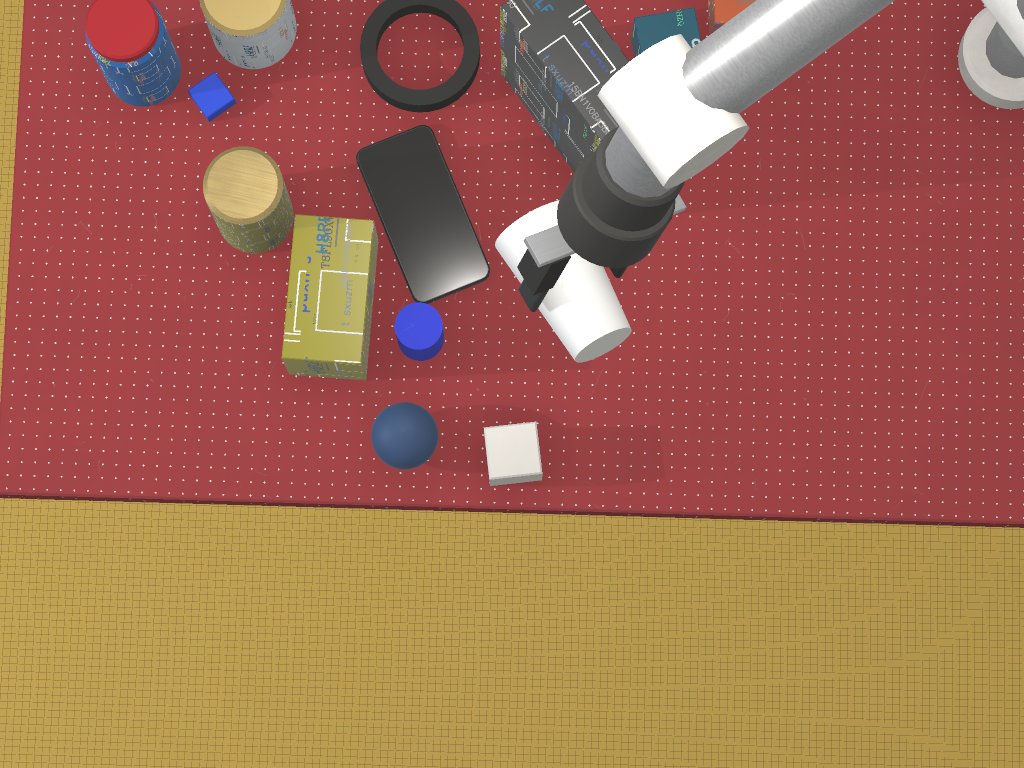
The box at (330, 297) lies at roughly 7.8 feet from the camera.
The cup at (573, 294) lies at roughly 6.8 feet from the camera.
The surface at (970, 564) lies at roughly 10.3 feet from the camera.
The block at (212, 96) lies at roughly 8.1 feet from the camera.
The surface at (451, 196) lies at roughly 8.1 feet from the camera.
